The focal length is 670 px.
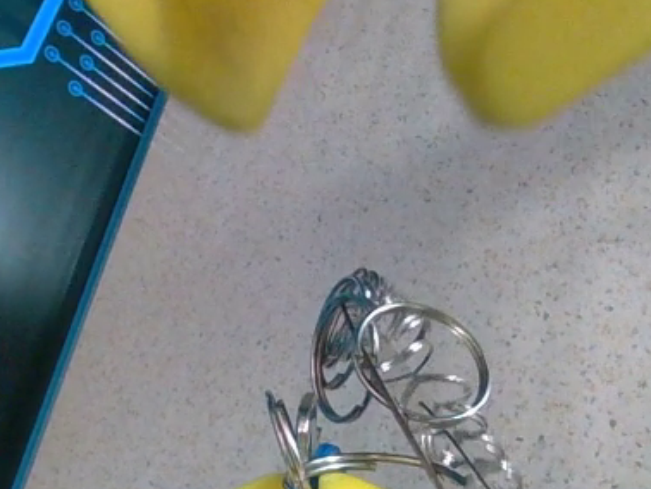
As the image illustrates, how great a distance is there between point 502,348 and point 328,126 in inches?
10.62

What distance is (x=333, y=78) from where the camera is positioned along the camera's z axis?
612 millimetres

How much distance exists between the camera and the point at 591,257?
385 mm

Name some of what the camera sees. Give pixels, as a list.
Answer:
- keyring [393,374]

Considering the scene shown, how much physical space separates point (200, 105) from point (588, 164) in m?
0.39

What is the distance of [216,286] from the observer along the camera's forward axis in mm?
573

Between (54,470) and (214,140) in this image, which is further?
(214,140)

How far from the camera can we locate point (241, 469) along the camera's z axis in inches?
18.24

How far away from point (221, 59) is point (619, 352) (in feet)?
1.10

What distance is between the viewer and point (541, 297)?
1.287 ft

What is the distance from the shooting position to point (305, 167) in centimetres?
57.6

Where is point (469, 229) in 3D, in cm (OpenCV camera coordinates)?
(9.4, -0.9, 44.4)

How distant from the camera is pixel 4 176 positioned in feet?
2.20

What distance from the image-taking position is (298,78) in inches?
25.39

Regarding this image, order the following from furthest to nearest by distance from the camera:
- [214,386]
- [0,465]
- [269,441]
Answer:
[0,465] → [214,386] → [269,441]

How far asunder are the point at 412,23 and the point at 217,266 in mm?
267

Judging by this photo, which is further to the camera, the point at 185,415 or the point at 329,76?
the point at 329,76

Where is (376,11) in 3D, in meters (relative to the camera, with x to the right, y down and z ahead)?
(0.046, -0.212, 0.620)
